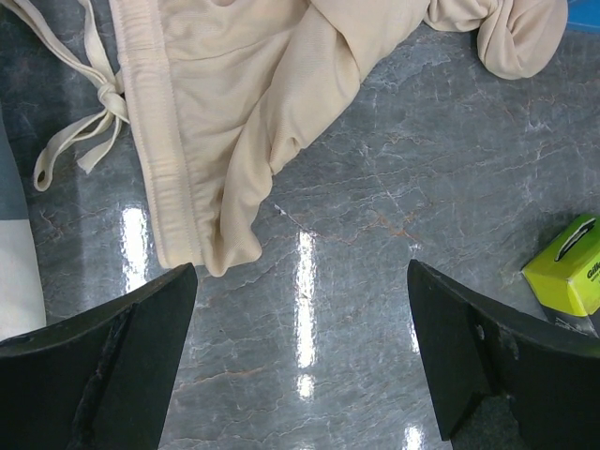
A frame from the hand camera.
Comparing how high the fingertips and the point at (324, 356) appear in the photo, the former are higher.
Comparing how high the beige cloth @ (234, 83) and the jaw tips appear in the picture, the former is higher.
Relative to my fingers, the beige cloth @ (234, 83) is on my left.
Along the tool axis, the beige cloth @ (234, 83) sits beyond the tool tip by 163 mm.
